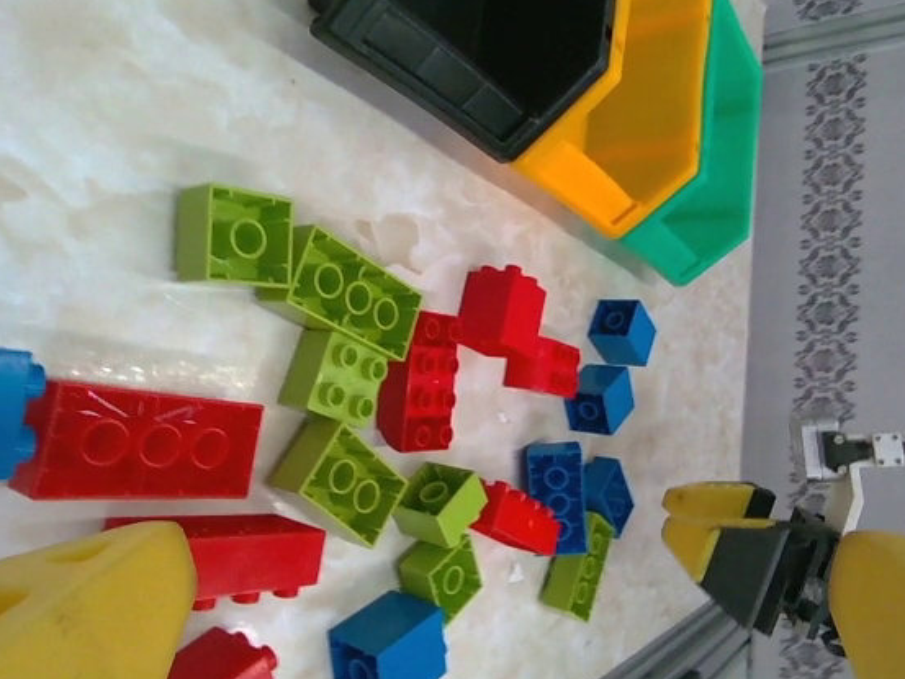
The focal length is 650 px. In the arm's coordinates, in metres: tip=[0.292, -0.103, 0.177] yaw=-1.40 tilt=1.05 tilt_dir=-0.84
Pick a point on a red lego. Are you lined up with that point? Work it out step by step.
Red lego: pixel (112, 442)
Going straight down, the gripper lands at: (77, 454)
Gap right in the image ~ 0.009 m
Gap up in the image ~ 0.001 m
Image right, in the arm's axes = (cos(yaw), sin(yaw)) = (cos(-1.40), sin(-1.40)) = (0.170, -0.985)
Image up, in the arm's axes = (-sin(yaw), cos(yaw)) = (0.985, 0.170)
Move = gap right * image right + gap up * image up = 0.009 * (0.170, -0.985) + 0.001 * (0.985, 0.170) = (0.003, -0.009) m
Goal = tip + move = (0.292, -0.103) + (0.003, -0.009) = (0.295, -0.112) m
Distance to move = sqrt(0.003**2 + (-0.009)**2) = 0.009 m
Lined up (within 0.02 m)? 0.009 < 0.02, so yes
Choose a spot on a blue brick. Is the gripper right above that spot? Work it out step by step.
Blue brick: pixel (388, 650)
Going straight down, the gripper lands at: (77, 454)
Gap right in the image ~ 0.112 m
Gap up in the image ~ -0.094 m
Image right, in the arm's axes = (cos(yaw), sin(yaw)) = (cos(-1.40), sin(-1.40)) = (0.170, -0.985)
Image up, in the arm's axes = (-sin(yaw), cos(yaw)) = (0.985, 0.170)
Move = gap right * image right + gap up * image up = 0.112 * (0.170, -0.985) + (-0.094) * (0.985, 0.170) = (-0.074, -0.126) m
Goal = tip + move = (0.292, -0.103) + (-0.074, -0.126) = (0.218, -0.229) m
Distance to move = sqrt((-0.074)**2 + (-0.126)**2) = 0.146 m
Lined up (within 0.02 m)? 0.146 >= 0.02, so no
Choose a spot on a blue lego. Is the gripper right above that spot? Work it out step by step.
Blue lego: pixel (20, 383)
Going straight down, the gripper lands at: (77, 454)
Gap right in the image ~ -0.017 m
Gap up in the image ~ 0.020 m
Image right, in the arm's axes = (cos(yaw), sin(yaw)) = (cos(-1.40), sin(-1.40)) = (0.170, -0.985)
Image up, in the arm's axes = (-sin(yaw), cos(yaw)) = (0.985, 0.170)
Move = gap right * image right + gap up * image up = -0.017 * (0.170, -0.985) + 0.020 * (0.985, 0.170) = (0.017, 0.020) m
Goal = tip + move = (0.292, -0.103) + (0.017, 0.020) = (0.309, -0.083) m
Distance to move = sqrt(0.017**2 + 0.020**2) = 0.026 m
Lined up (within 0.02 m)? 0.026 >= 0.02, so no
